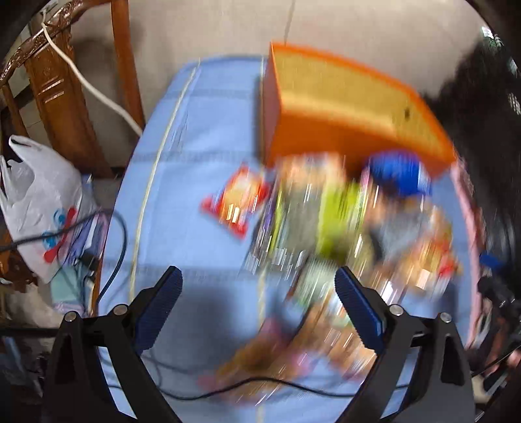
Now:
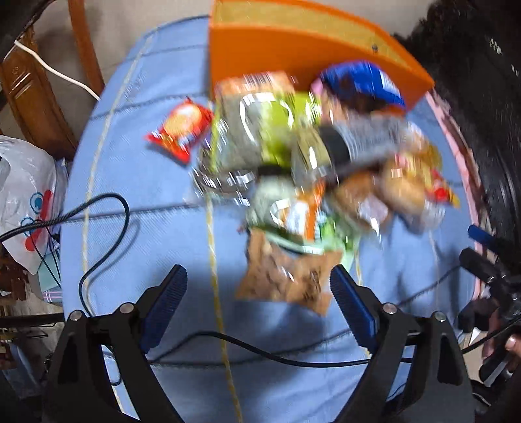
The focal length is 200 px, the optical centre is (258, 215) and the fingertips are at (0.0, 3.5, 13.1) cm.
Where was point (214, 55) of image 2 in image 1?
[278, 132]
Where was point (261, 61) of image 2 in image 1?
[319, 142]
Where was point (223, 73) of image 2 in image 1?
[284, 149]
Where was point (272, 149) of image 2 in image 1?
[324, 241]
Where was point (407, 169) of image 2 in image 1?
[422, 256]
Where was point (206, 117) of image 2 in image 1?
[262, 191]
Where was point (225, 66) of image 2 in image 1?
[286, 143]
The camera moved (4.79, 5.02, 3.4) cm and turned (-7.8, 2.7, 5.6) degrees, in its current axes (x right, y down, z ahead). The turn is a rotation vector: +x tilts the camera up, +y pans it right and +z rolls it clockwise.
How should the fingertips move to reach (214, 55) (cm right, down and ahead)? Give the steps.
Same point in image 1: (278, 132)
Lens distortion: too large to triangulate
Estimated depth: about 15.9 cm
Right of the camera: about -4.7 cm
Down from the camera: about -17.1 cm
From the fingertips = (right, down, depth) - fingertips = (-4.7, -17.1, 15.9) - (0.0, 3.5, 13.1) = (-4.7, -20.6, 2.8) cm
Is that point where the fingertips would close? no
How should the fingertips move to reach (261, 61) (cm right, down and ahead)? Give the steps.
Same point in image 1: (319, 142)
Lens distortion: too large to triangulate
Estimated depth: about 17.5 cm
Right of the camera: about 0.4 cm
Down from the camera: about -17.2 cm
From the fingertips = (right, down, depth) - fingertips = (0.4, -17.2, 17.5) - (0.0, 3.5, 13.1) = (0.4, -20.7, 4.4) cm
Is that point where the fingertips would close? no
